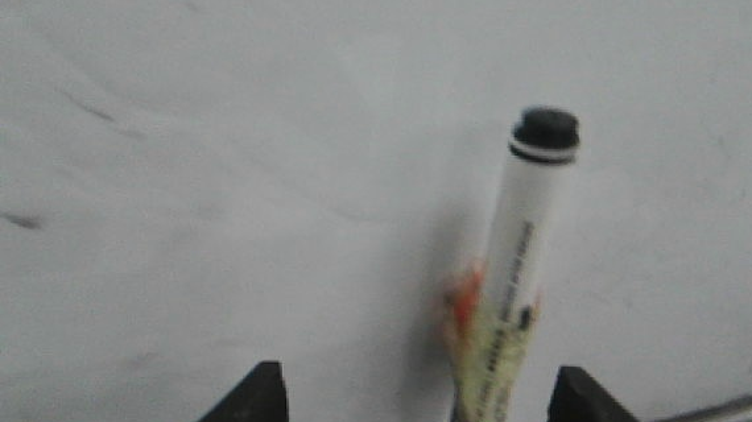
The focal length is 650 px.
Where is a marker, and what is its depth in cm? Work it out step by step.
Pixel: (488, 352)
Opposite edges: (473, 302), (536, 319)
Span in the image = √((536 - 473)² + (319 - 302)²) = 65 px
Physical span ≈ 1.6 cm
Distance = focal length · physical span / span in the image = 650 · 1.6 / 65 = 16.0 cm
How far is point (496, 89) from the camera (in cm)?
16.2
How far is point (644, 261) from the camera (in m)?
0.215
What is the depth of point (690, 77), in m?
0.181
